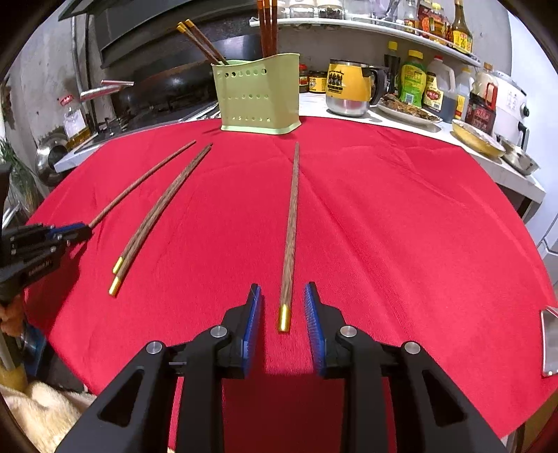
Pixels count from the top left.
So how far is the surface at (x=143, y=284) from the surface at (x=165, y=308)?
[1] 68mm [2] 33mm
Answer:
[2]
what is distance of the surface at (x=165, y=308) to the camera
[1] 179mm [2] 126mm
Answer:
[2]
Of the surface at (x=441, y=365) and the surface at (x=226, y=361), which lies nearer to the camera?
[1] the surface at (x=441, y=365) [2] the surface at (x=226, y=361)
Answer:
[2]
is the surface at (x=143, y=284) further away than 300mm from cam
[1] Yes [2] No
Answer:
[2]
distance from camera to the surface at (x=401, y=283)?
[1] 85mm [2] 132mm
Answer:
[2]
Camera-to-surface at (x=181, y=201) range?
[1] 80mm [2] 207mm [3] 334mm [4] 129mm
Answer:
[2]
